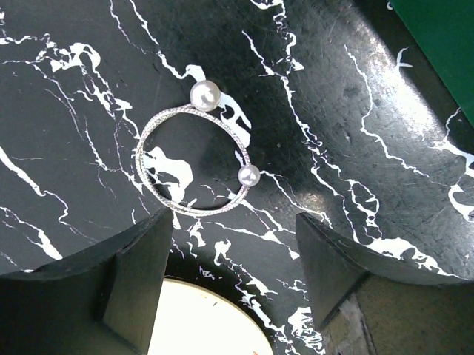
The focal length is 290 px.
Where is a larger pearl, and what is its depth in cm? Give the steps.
Position in the image: (204, 95)
Edges: (205, 80), (205, 111)
Size in the image = 111 - 80 = 31 px
True size ~ 1.5 cm
Distance = focal length * true size / size in the image = 290 * 1.5 / 31 = 14.0 cm
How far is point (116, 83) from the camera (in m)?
0.160
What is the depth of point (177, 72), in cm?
15.1
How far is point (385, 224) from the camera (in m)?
0.167
